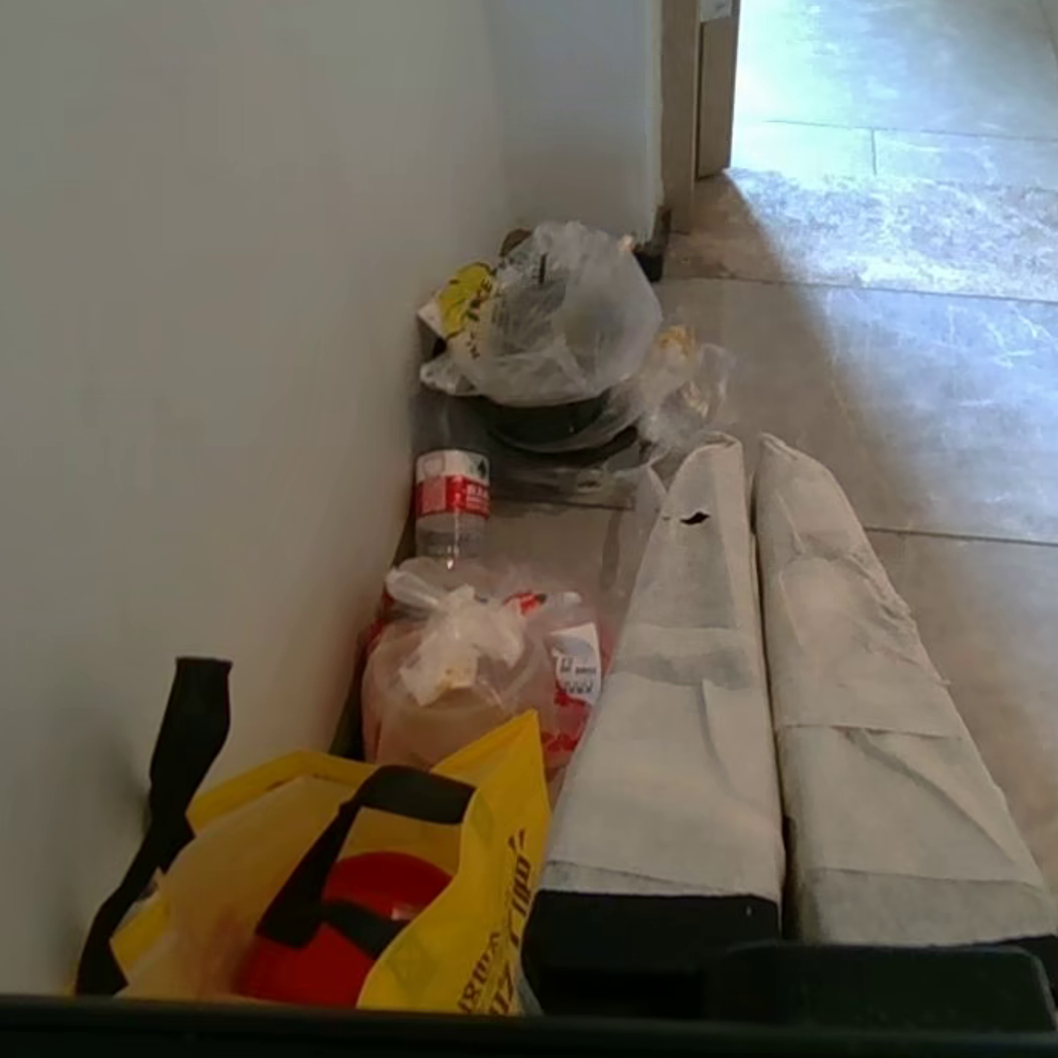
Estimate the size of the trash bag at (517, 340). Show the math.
True span ≈ 20.8 cm
Opposite edges: (433, 388), (641, 271)
Span in pixels = sqrt((641 - 433)^2 + (388 - 271)^2) = 239 px
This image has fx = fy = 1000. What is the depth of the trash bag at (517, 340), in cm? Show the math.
Distance from the camera = focal length * true span / span in pixels = 1000 * 20.8 / 239 = 87.0 cm
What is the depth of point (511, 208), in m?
1.149
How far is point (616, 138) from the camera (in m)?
1.073
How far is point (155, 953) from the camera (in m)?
0.491
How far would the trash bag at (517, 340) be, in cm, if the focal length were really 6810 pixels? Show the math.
Distance from the camera = focal length * true span / span in pixels = 6810 * 20.8 / 239 = 592.7 cm
